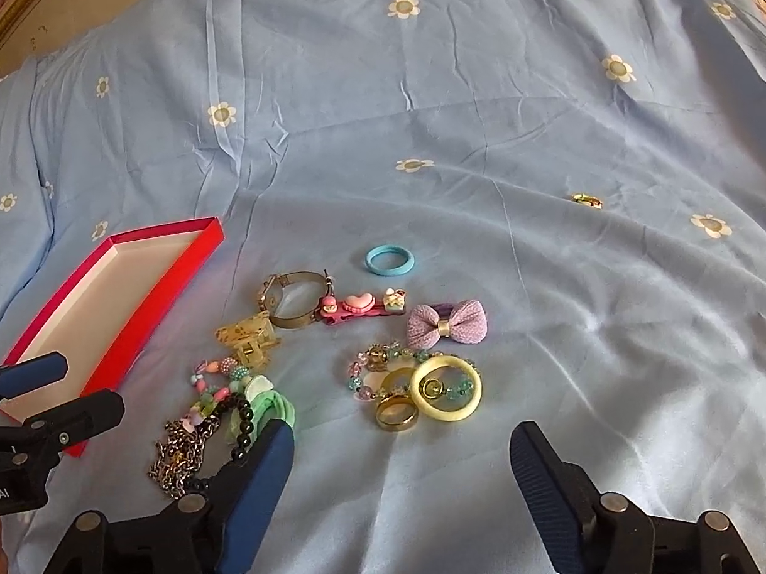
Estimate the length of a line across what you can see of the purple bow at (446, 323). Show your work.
Real size ≈ 4.8 cm
Edge pixels: (407, 328), (486, 320)
Size in pixels = √((486 − 407)² + (328 − 320)²) = 79 px
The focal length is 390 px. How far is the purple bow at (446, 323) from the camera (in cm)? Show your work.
Depth = focal length × real size / size in pixels = 390 × 4.8 / 79 = 23.7 cm
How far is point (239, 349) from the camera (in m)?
0.240
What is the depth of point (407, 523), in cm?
14.6
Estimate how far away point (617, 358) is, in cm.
19.4
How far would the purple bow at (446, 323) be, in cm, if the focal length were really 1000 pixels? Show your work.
Depth = focal length × real size / size in pixels = 1000 × 4.8 / 79 = 60.8 cm
